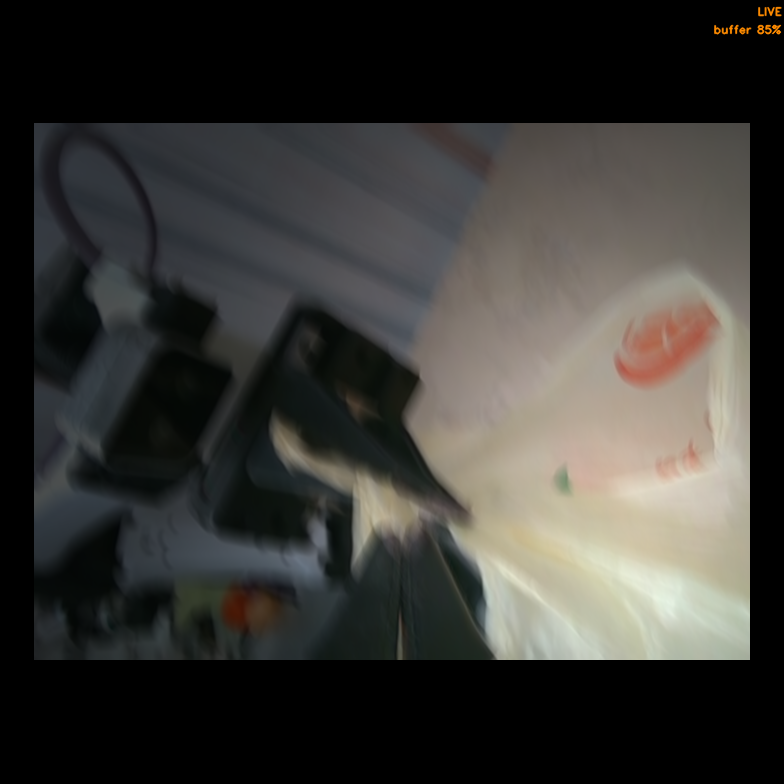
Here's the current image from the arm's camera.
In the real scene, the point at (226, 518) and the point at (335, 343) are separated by 8.3 centimetres, point to point.
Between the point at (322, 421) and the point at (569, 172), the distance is 55.5 centimetres.
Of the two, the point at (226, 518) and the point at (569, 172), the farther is the point at (569, 172).
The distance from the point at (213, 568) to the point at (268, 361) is 35.7 centimetres.
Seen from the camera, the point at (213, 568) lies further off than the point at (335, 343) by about 27.4 centimetres.
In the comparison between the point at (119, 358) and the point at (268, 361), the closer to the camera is the point at (119, 358).
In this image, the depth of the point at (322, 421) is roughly 19.0 centimetres.
